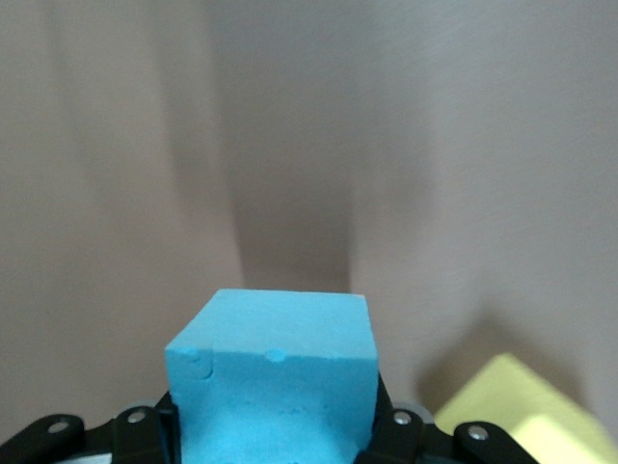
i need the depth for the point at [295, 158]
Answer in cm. 22.7 cm
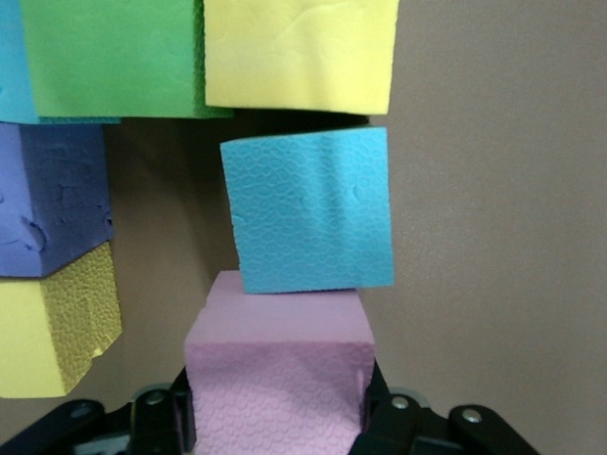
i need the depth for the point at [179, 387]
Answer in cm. 12.3 cm
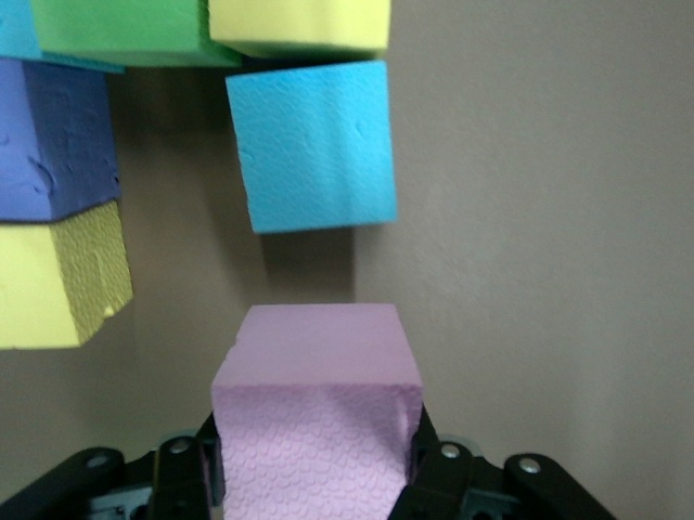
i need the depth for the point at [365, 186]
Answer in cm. 16.5 cm
